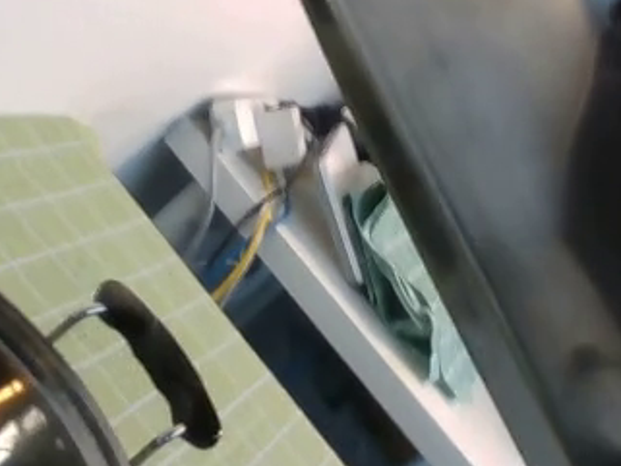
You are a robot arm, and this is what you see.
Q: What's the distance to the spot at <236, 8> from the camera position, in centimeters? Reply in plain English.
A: Measured from the camera, the spot at <236, 8> is 94 centimeters away.
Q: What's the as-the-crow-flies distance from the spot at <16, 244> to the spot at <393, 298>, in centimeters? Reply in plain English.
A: The spot at <16, 244> and the spot at <393, 298> sit about 43 centimeters from each other.
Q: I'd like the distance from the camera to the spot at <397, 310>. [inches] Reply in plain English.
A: Along the camera's viewing axis, the spot at <397, 310> is 43 inches out.
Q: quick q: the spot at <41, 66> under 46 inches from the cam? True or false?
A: true
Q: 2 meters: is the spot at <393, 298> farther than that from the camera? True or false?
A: false
